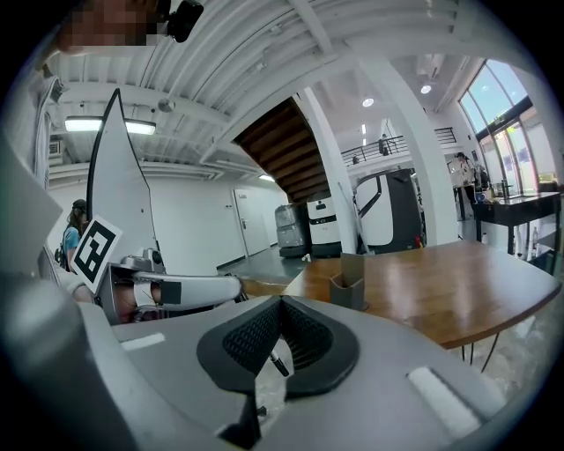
For this photo, is pixel x=369, y=158 or pixel x=323, y=144 closer to the camera?
A. pixel x=369, y=158
B. pixel x=323, y=144
Answer: B
Need the closer of pixel x=318, y=271 and pixel x=288, y=165 to the camera.
A. pixel x=318, y=271
B. pixel x=288, y=165
Answer: A
At what distance from the camera does pixel x=360, y=185 appear?
A. 9.28 metres
B. 1.38 metres
C. 2.61 metres
D. 4.92 metres
Answer: B
Would you say pixel x=281, y=177 or pixel x=243, y=203 is farther from the camera?
A. pixel x=243, y=203
B. pixel x=281, y=177
Answer: A
